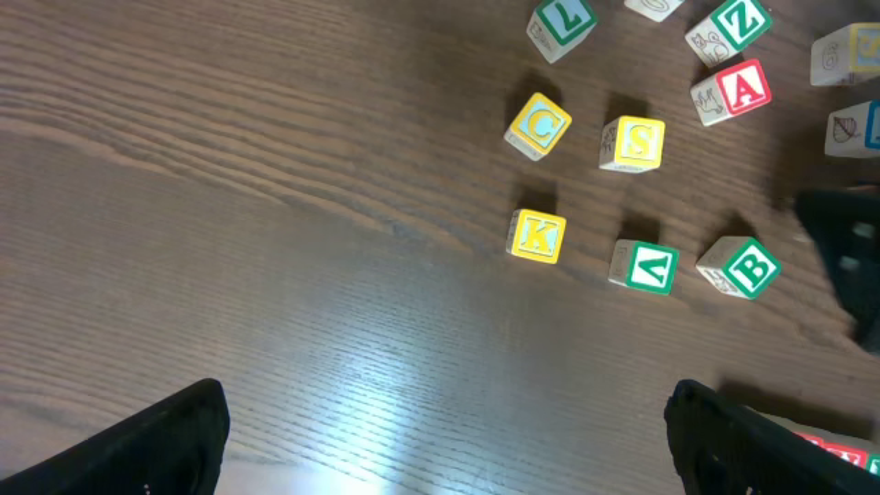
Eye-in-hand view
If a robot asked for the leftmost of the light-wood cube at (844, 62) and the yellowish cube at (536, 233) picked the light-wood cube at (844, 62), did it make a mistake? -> yes
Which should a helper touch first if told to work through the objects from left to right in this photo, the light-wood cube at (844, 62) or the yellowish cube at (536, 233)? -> the yellowish cube
